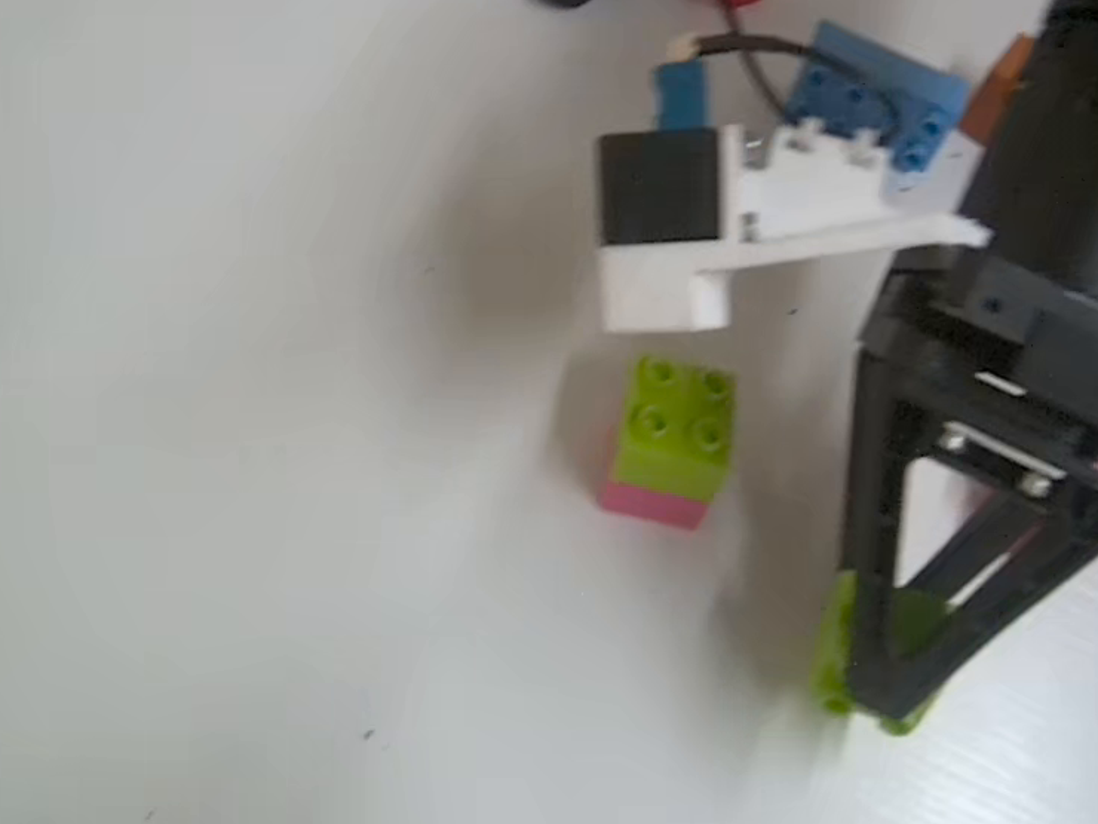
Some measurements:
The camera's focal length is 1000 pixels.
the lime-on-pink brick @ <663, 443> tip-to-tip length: 48 mm
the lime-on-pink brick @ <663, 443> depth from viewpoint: 280 mm
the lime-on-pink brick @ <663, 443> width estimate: 33 mm
